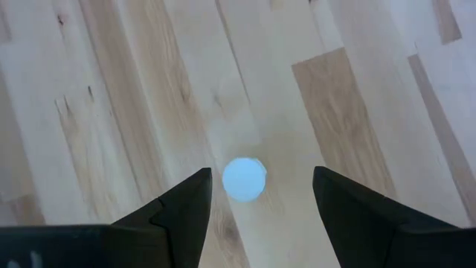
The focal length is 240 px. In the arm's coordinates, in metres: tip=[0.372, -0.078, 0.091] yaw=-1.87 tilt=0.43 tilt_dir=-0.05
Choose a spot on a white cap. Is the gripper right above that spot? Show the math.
White cap: at (244, 179)
Going straight down, the gripper lands at: (264, 172)
Error right in the image ≈ -0.012 m
Error up in the image ≈ -0.005 m
Image right, in the arm's axes = (cos(yaw), sin(yaw)) = (cos(-1.87), sin(-1.87)) = (-0.295, -0.956)
Image up, in the arm's axes = (-sin(yaw), cos(yaw)) = (0.956, -0.295)
Move = error right × image right + error up × image up = -0.012 × (-0.295, -0.956) + (-0.005) × (0.956, -0.295) = (-0.001, 0.013) m
Target = tip + move = (0.372, -0.078) + (-0.001, 0.013) = (0.371, -0.065) m
Distance to move = √((-0.001)² + 0.013²) = 0.013 m
Lined up (within 0.02 m)? 0.013 < 0.02, so yes
